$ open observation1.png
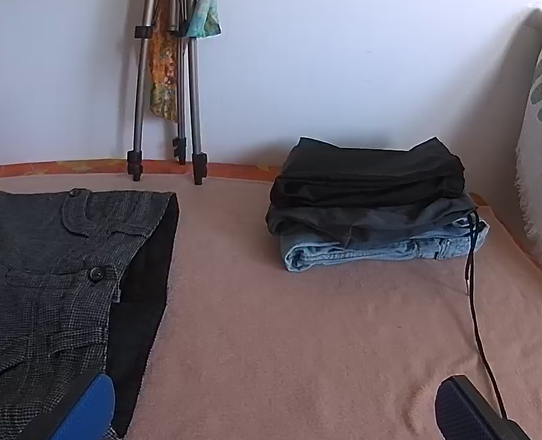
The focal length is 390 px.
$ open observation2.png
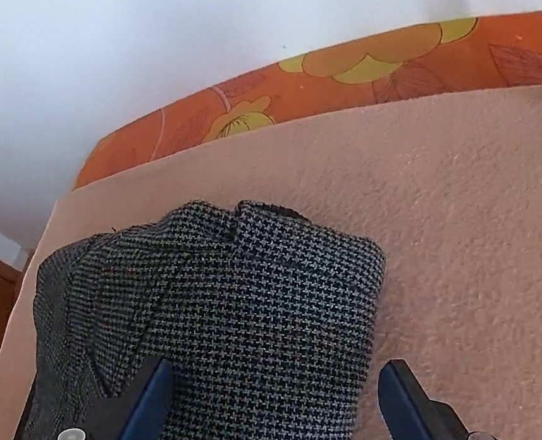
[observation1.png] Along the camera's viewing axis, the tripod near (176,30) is 53.3 cm out.
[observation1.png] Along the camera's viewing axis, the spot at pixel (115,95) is 65.4 cm out.
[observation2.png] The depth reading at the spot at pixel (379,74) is 21.8 cm.
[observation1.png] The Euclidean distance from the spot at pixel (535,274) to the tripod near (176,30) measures 64.2 cm.
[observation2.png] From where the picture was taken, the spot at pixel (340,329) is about 12.2 cm away.
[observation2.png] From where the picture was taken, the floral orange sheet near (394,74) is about 21.1 cm away.
